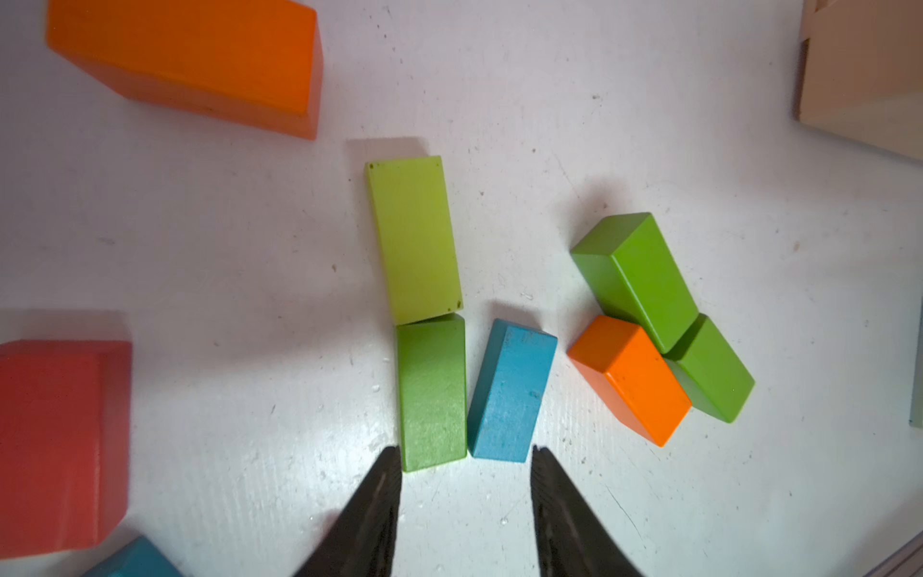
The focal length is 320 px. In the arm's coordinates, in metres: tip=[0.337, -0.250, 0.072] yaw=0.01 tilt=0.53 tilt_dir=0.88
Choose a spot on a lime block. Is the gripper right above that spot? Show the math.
Lime block: pixel (414, 239)
Going straight down, the gripper lands at: (425, 401)
Gap right in the picture: about -0.004 m
Gap up in the picture: about 0.064 m
Picture right, in the arm's axes = (cos(yaw), sin(yaw)) = (cos(0.01), sin(0.01)) = (1.000, 0.010)
Picture up, in the arm's axes = (-sin(yaw), cos(yaw)) = (-0.010, 1.000)
Move = gap right * picture right + gap up * picture up = -0.004 * (1.000, 0.010) + 0.064 * (-0.010, 1.000) = (-0.005, 0.064) m
Goal = tip + move = (0.337, -0.250) + (-0.005, 0.064) = (0.332, -0.186) m
Length of the move = sqrt((-0.005)^2 + 0.064^2) = 0.064 m
Lined up (within 0.02 m)? 0.064 >= 0.02, so no
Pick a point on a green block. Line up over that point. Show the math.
Green block: pixel (432, 392)
Going straight down, the gripper lands at: (425, 401)
Gap right in the picture: about 0.003 m
Gap up in the picture: about 0.003 m
Picture right, in the arm's axes = (cos(yaw), sin(yaw)) = (cos(0.01), sin(0.01)) = (1.000, 0.010)
Picture up, in the arm's axes = (-sin(yaw), cos(yaw)) = (-0.010, 1.000)
Move = gap right * picture right + gap up * picture up = 0.003 * (1.000, 0.010) + 0.003 * (-0.010, 1.000) = (0.003, 0.003) m
Goal = tip + move = (0.337, -0.250) + (0.003, 0.003) = (0.340, -0.247) m
Length of the move = sqrt(0.003^2 + 0.003^2) = 0.004 m
Lined up already (within 0.02 m)? 0.004 < 0.02, so yes
